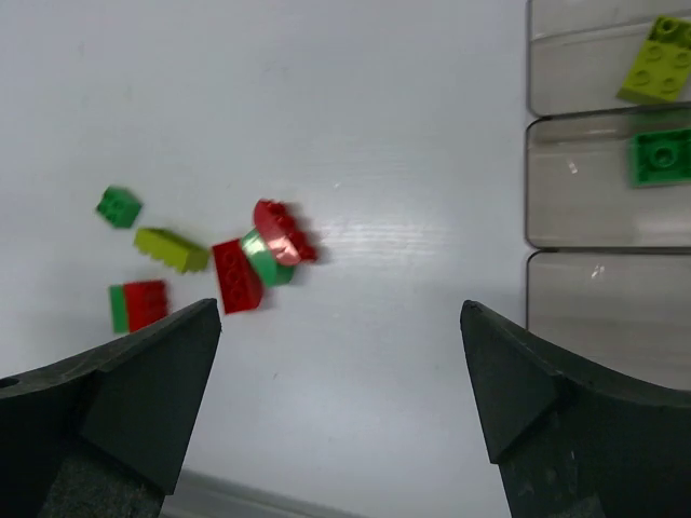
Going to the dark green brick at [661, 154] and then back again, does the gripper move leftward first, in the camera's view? no
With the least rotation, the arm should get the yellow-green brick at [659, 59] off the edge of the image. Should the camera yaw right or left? left
